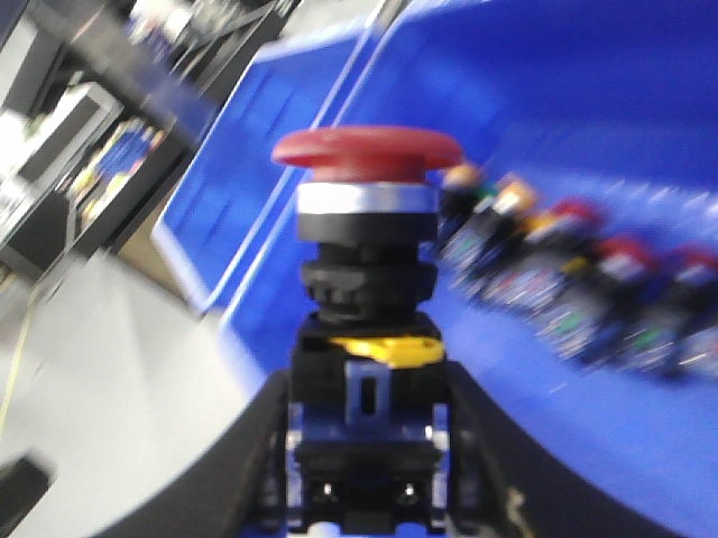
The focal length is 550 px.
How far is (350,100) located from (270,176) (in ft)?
1.724

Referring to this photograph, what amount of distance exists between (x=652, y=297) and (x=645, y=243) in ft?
0.218

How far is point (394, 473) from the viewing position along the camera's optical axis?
0.077m

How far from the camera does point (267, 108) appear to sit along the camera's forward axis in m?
0.954

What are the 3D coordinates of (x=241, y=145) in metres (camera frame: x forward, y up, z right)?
(0.954, 0.192, -0.196)

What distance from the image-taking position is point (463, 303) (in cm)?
49.6

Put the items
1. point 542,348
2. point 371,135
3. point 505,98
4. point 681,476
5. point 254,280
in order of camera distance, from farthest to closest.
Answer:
point 505,98, point 254,280, point 542,348, point 681,476, point 371,135

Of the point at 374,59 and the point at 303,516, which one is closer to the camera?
the point at 303,516

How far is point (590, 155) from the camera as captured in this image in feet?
1.499

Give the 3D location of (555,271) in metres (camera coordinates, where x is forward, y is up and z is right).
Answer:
(0.363, -0.010, 0.131)

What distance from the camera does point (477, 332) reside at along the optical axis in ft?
1.541

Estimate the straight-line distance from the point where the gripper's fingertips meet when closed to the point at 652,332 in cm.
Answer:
27.0

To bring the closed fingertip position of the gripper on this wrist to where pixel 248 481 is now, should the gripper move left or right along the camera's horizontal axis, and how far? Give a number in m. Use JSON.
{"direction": "left", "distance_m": 0.017}

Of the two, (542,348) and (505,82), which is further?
(505,82)

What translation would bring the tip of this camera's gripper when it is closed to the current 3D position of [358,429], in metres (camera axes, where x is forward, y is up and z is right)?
(-0.028, 0.004, -0.003)

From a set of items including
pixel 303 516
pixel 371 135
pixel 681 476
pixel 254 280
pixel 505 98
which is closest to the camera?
pixel 303 516

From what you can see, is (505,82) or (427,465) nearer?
(427,465)

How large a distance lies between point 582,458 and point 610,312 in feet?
0.326

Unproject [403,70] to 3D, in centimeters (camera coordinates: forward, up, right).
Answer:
(49.5, 16.6, 4.3)

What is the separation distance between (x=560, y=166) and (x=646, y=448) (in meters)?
0.243

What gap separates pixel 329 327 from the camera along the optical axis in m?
0.101

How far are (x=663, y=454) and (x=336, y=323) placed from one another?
11.76 inches

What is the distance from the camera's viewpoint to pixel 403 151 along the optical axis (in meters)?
0.100

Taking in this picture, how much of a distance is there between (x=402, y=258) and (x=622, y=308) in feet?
0.889

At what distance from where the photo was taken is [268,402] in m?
0.095

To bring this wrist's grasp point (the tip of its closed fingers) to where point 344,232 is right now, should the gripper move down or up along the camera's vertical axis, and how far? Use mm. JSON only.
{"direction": "up", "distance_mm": 36}

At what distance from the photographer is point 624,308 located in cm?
32.9
